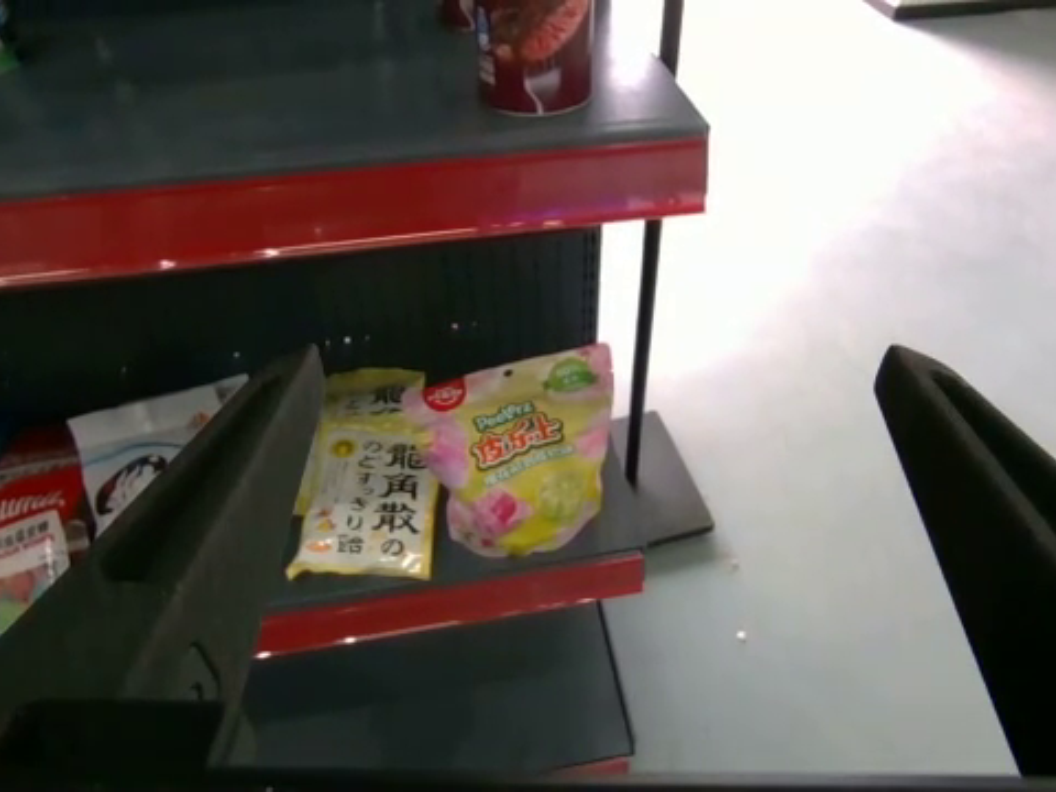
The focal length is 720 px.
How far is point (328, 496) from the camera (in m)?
0.714
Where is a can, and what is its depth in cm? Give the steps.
Pixel: (531, 31)
Edge pixels: (480, 58), (592, 58)
Apparent size = 592 - 480 = 112 px
Physical size ≈ 6.1 cm
Depth = focal length · physical size / apparent size = 720 · 6.1 / 112 = 39.2 cm
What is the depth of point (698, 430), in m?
1.489
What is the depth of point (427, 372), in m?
0.895
